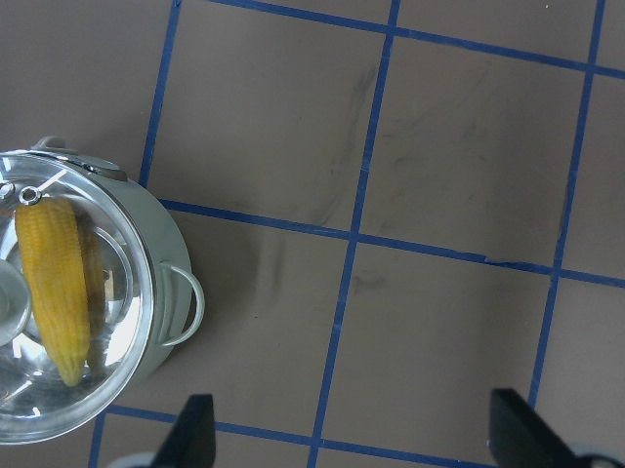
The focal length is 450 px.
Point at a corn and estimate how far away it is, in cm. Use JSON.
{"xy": [54, 282], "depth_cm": 41.2}
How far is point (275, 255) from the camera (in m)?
0.509
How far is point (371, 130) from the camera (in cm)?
51.0
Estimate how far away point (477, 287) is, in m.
0.516
